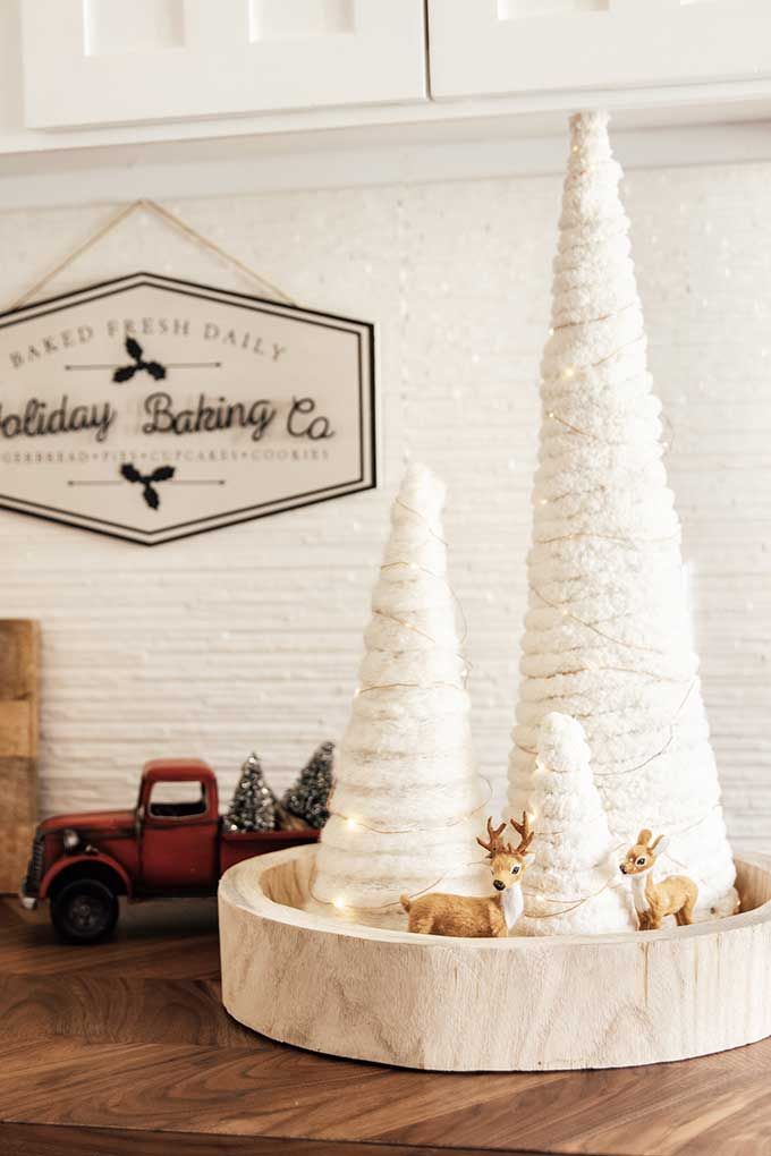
Find the depth of the sign rope hanger at column 170, row 223. (Unit: feet) Digits only.
Answer: 4.6
how long is the white yarn wrapped cone at column 613, row 552 actually, not in the image
(Unit: feet) Digits only.
Answer: 1.5
Which is further off, the red toy truck at column 138, row 851 or the white yarn wrapped cone at column 613, row 552?
Answer: red toy truck
How far off is the red toy truck at column 138, row 851 from the truck bed at column 257, row 844? (Unit: feet) Digits only.
Answer: 0.3
What size is the sign rope hanger at column 170, row 223 along its longest edge? (Unit: feet) Digits only.
Answer: 0.7
Could a parallel gripper set to 0.52 feet close around the red toy truck at column 138, row 851?
Answer: Yes
